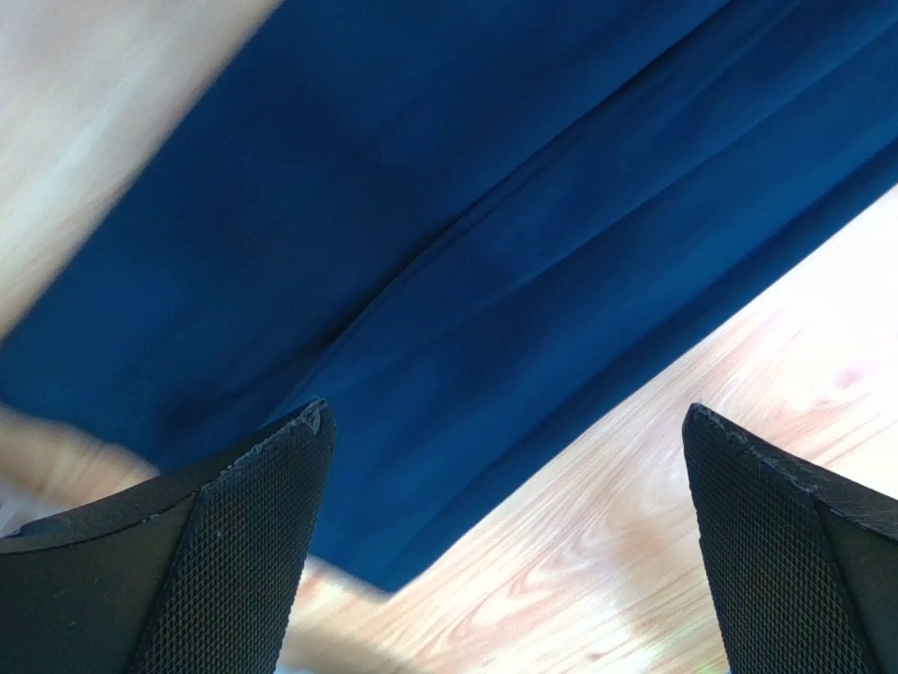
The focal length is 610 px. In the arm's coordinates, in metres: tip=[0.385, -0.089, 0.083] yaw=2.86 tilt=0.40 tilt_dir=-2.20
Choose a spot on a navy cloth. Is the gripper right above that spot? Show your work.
Navy cloth: pixel (477, 193)
Where the gripper would land: (478, 300)
Gap right in the image ≈ 0.001 m
Gap up in the image ≈ 0.038 m
Image right, in the arm's axes = (cos(yaw), sin(yaw)) = (cos(2.86), sin(2.86)) = (-0.961, 0.278)
Image up, in the arm's axes = (-sin(yaw), cos(yaw)) = (-0.278, -0.961)
Move = gap right × image right + gap up × image up = 0.001 × (-0.961, 0.278) + 0.038 × (-0.278, -0.961) = (-0.012, -0.036) m
Target = tip + move = (0.385, -0.089) + (-0.012, -0.036) = (0.373, -0.125) m
Length of the move = √((-0.012)² + (-0.036)²) = 0.038 m
Lined up (within 0.02 m)? 0.038 ≥ 0.02, so no
